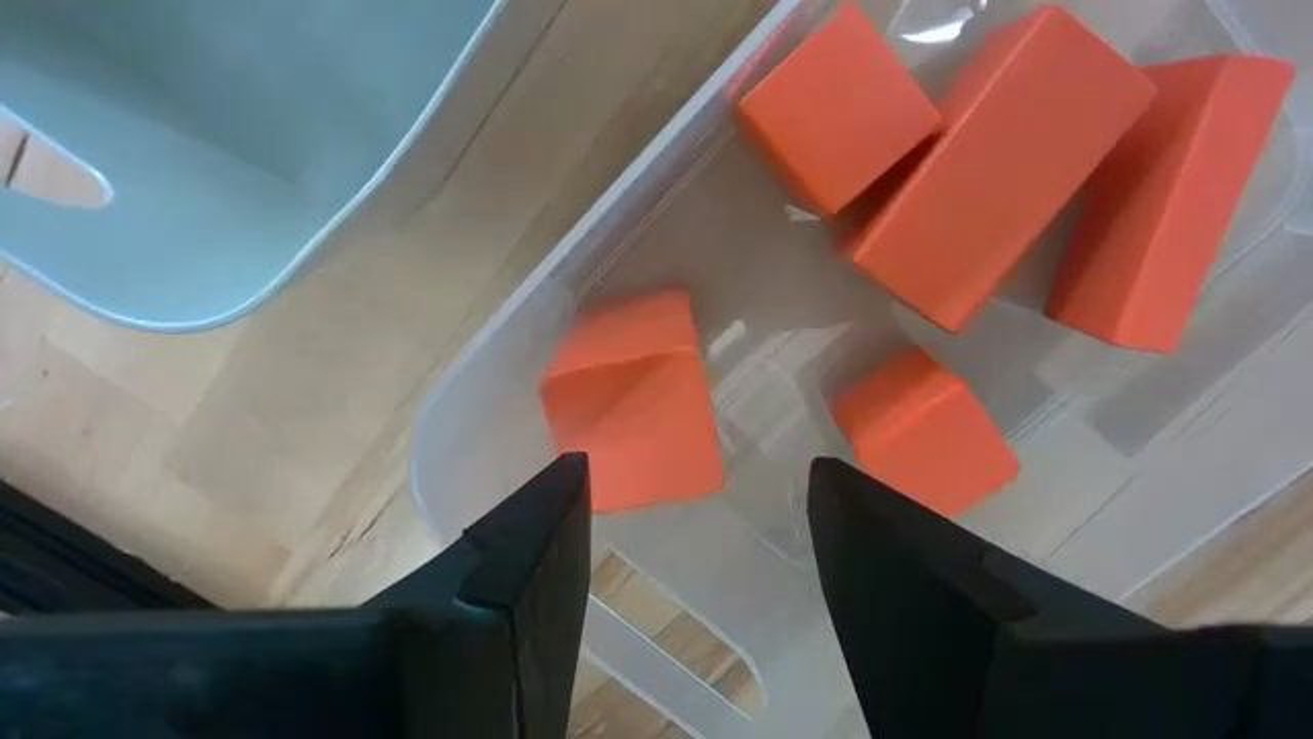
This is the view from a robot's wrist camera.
> For a two-finger grasp, how wide is the long red block at pixel 1047,99 in mm?
30 millimetres
> From where this photo was taken, how far away is the long red block at pixel 1047,99 in mm?
133 millimetres
> What's the camera depth reading for the red-orange block at pixel 1164,191 in mm?
140 millimetres
> Range to the red-orange cube at pixel 913,421 in mm?
152 millimetres
